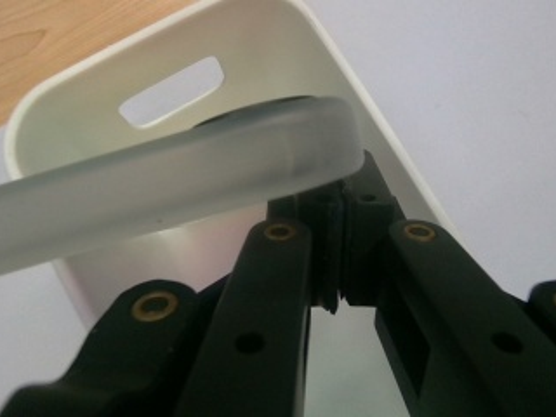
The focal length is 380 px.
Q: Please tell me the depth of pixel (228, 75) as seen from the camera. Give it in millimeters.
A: 143 millimeters
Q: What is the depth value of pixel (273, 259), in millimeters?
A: 75 millimeters
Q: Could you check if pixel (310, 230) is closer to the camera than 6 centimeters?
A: no
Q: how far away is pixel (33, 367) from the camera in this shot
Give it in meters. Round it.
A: 0.19 meters
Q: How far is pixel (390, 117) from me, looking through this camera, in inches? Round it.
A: 8 inches
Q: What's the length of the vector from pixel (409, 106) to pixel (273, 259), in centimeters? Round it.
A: 16 centimeters
